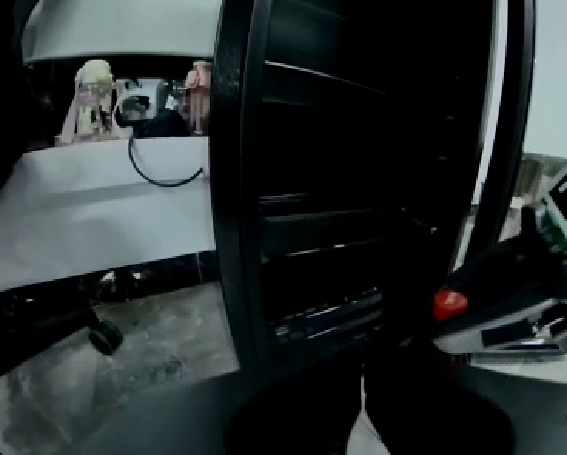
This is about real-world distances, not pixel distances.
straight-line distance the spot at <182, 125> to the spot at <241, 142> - 19.5 inches
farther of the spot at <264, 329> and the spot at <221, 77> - the spot at <264, 329>
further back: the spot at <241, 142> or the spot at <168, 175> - the spot at <168, 175>
